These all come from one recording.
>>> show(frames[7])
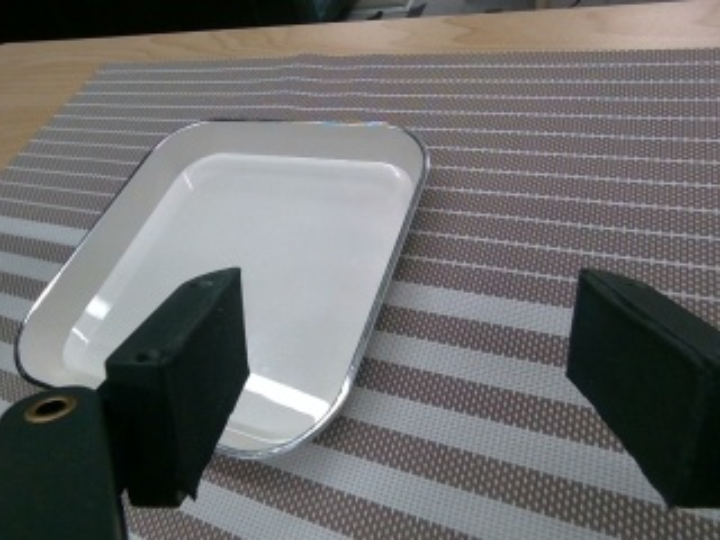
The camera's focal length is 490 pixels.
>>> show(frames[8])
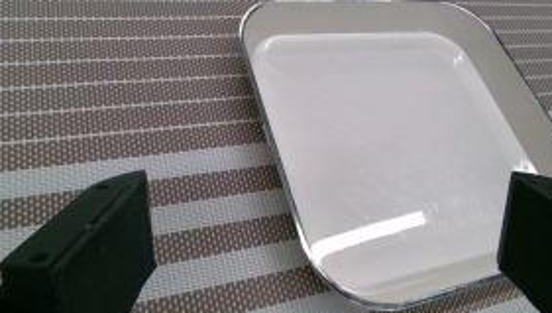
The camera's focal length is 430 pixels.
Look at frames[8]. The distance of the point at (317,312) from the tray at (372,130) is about 9.1 centimetres.
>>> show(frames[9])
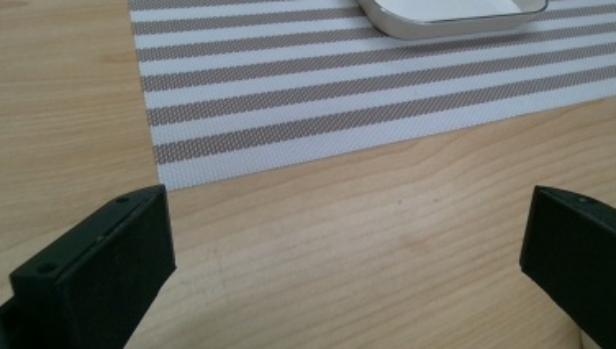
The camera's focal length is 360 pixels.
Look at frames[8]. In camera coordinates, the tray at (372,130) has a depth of 20.6 centimetres.
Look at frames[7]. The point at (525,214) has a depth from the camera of 19.7 centimetres.
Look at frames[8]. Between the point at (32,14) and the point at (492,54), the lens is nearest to the point at (32,14).
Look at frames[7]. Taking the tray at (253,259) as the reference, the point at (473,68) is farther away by 4.1 centimetres.
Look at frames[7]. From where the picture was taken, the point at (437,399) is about 16.3 centimetres away.
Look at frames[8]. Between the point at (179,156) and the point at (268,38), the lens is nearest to the point at (179,156).
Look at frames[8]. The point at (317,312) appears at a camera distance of 15.6 centimetres.
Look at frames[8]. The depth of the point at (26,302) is 6.3 centimetres.
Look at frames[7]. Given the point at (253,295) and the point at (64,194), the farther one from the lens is the point at (64,194).
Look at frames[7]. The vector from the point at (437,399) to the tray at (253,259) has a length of 10.5 centimetres.
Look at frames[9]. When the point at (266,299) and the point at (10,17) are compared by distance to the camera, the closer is the point at (266,299).
